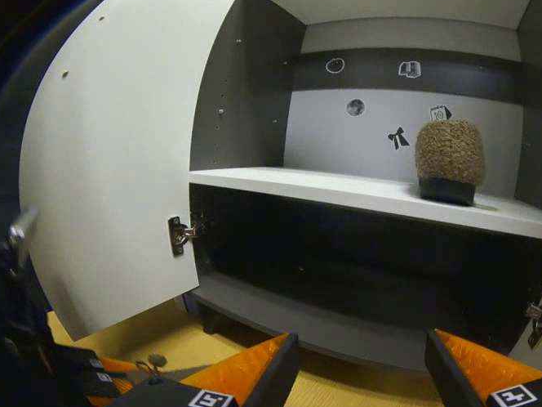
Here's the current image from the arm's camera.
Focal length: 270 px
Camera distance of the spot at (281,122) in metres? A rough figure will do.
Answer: 0.57
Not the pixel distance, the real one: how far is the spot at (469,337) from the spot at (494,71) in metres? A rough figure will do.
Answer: 0.54
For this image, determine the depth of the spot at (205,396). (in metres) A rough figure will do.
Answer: 0.07
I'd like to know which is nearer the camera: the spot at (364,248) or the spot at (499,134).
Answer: spot at (499,134)
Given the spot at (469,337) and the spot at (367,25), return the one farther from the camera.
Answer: spot at (367,25)
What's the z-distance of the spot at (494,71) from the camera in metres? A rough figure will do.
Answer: 0.31
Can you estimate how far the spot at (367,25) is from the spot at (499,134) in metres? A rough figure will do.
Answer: 0.41
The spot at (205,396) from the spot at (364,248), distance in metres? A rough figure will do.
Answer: 0.48
